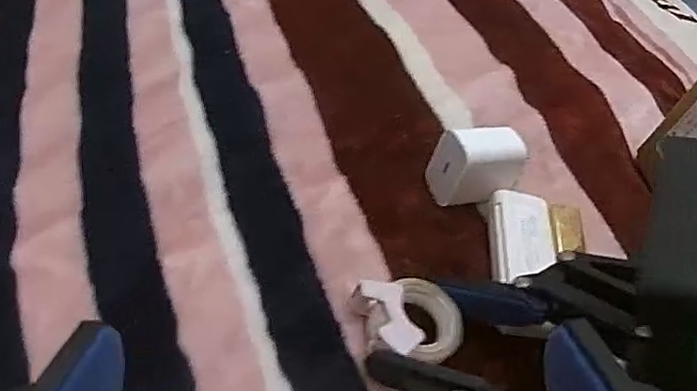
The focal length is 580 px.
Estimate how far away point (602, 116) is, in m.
0.396
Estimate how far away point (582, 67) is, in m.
0.434
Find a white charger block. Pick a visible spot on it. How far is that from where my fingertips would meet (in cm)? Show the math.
Where the fingertips would meet: pixel (334, 317), depth ~ 13.1 cm
White charger block: pixel (475, 164), depth ~ 29.4 cm
Ahead = object depth - fingertip depth = 29.4 - 13.1 = 16.3 cm
Right of the fingertips ~ 7.3 cm
Down from the fingertips ~ -3.6 cm
Total distance = sqrt(ahead**2 + right**2 + down**2) = sqrt(16.3**2 + 7.3**2 + (-3.6)**2) = 18.2 cm
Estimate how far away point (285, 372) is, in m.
0.235
